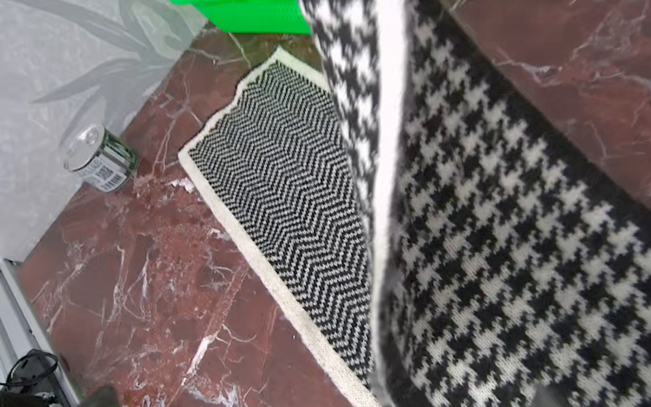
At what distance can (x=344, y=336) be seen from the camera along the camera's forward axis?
0.340 metres

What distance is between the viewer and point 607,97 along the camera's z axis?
0.332m

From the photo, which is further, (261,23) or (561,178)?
(261,23)

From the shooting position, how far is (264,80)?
54.0cm

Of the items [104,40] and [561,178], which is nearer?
[561,178]

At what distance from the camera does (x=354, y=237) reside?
1.237 ft

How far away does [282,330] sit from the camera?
14.63 inches

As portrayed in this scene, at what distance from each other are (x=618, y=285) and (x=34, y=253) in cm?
71.2

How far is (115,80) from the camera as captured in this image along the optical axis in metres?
0.665

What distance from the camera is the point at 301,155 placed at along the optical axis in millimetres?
452

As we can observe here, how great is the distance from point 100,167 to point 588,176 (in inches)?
22.29

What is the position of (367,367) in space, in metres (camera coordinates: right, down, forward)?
(0.032, 0.118, 0.323)

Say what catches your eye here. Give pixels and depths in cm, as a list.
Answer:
- scarf (534, 216): 30.7 cm

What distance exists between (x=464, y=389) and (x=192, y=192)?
372mm

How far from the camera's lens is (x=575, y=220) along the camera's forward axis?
295 millimetres

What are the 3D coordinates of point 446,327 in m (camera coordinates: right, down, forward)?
(0.088, 0.084, 0.303)

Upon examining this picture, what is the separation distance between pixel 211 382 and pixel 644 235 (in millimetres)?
359
